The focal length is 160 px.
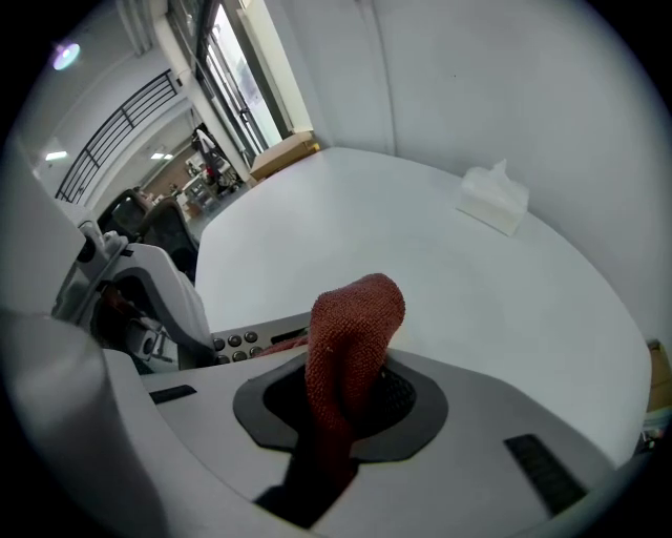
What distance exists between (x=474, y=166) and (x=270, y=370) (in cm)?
47.9

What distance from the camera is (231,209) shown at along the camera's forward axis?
1.470 ft

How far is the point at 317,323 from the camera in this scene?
0.224 feet

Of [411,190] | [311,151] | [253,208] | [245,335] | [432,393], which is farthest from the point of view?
[311,151]

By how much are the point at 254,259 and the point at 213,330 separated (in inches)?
5.52

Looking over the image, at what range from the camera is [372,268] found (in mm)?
196

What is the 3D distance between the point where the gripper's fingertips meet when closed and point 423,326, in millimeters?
96

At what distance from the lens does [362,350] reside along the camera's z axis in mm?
63

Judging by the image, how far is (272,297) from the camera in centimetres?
20.9

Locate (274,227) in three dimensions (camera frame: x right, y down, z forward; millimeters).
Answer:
(-139, -84, 305)

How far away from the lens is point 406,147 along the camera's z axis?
368mm

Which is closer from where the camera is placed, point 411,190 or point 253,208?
point 411,190

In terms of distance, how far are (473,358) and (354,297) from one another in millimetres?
145

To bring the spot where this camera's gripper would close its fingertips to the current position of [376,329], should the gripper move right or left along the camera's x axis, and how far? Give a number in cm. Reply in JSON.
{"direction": "right", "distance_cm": 2.2}

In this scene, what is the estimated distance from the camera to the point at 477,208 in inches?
7.24

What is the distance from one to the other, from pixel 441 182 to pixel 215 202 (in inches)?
160.05

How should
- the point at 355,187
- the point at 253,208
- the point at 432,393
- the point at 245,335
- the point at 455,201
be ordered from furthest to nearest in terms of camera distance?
1. the point at 253,208
2. the point at 355,187
3. the point at 455,201
4. the point at 245,335
5. the point at 432,393

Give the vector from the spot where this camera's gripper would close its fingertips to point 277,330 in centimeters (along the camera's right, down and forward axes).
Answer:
(-4.1, -0.7, 0.2)

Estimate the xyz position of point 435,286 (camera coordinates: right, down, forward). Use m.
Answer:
(0.104, 0.020, 0.162)

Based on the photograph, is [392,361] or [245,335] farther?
[245,335]

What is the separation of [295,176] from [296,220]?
0.818 ft

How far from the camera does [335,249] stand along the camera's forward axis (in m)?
0.229

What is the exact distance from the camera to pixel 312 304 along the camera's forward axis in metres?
0.189

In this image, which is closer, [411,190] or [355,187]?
[411,190]

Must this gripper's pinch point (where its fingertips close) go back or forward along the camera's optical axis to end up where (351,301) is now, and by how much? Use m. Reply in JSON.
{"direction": "back", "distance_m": 0.037}

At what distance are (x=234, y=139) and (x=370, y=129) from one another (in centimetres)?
349.8

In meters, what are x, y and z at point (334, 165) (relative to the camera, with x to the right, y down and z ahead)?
(-0.024, -0.302, 0.416)
